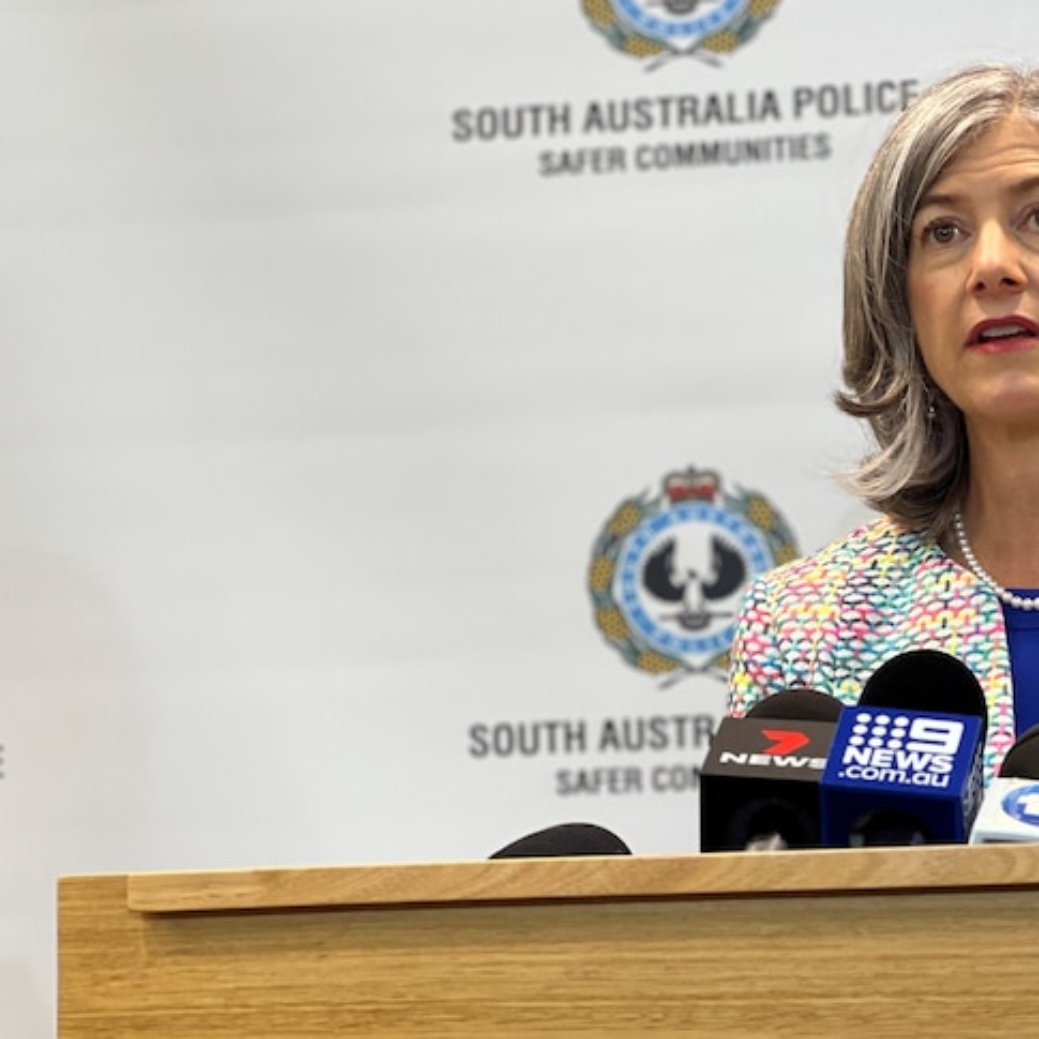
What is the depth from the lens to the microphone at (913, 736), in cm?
238.7
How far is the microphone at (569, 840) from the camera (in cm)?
248.6
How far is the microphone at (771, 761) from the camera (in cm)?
243.1
